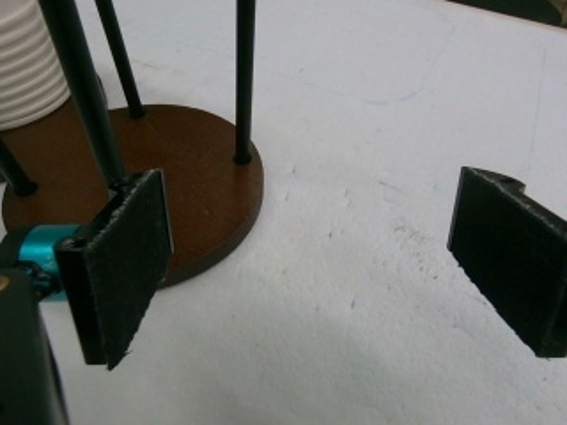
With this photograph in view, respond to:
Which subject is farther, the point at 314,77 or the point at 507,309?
the point at 314,77

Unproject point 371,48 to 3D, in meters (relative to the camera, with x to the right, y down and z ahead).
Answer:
(0.065, -0.121, 0.284)

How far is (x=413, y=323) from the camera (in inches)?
5.60

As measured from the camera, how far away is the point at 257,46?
0.275 meters

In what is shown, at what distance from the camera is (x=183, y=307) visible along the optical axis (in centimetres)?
14.0

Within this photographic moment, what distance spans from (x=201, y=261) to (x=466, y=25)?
1.031ft

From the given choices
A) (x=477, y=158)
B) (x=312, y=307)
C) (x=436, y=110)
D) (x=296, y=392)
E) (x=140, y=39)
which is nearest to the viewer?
(x=296, y=392)

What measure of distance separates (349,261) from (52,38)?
123 mm

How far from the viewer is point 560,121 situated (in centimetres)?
23.8

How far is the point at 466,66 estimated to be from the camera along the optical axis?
27.6 cm

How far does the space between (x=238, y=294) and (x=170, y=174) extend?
6.2 cm

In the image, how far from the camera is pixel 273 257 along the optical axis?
0.515 ft

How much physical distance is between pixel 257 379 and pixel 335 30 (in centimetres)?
26.7

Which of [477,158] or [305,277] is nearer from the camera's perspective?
[305,277]

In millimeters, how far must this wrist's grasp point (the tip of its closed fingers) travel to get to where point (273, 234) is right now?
54

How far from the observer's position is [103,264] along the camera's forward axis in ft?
0.225

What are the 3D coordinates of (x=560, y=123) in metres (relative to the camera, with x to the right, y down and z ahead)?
(0.171, -0.055, 0.237)

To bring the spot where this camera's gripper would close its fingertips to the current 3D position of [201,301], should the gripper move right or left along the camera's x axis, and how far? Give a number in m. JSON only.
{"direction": "left", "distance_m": 0.038}

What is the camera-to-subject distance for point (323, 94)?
238 mm

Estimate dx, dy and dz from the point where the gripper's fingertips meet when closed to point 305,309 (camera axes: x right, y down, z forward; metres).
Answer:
(0.001, 0.029, 0.030)

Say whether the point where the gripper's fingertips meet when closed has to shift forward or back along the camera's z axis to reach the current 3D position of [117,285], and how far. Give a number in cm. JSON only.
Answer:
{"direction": "back", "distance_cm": 4.0}

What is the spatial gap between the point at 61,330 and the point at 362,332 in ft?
0.344

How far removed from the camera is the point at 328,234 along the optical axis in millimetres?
167

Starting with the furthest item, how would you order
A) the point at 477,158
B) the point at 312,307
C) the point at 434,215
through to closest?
the point at 477,158
the point at 434,215
the point at 312,307

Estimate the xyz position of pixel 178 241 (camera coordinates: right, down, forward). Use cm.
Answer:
(-4.0, 1.1, 14.4)

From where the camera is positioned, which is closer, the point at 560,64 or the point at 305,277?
the point at 305,277

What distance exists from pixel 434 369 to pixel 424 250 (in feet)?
0.166
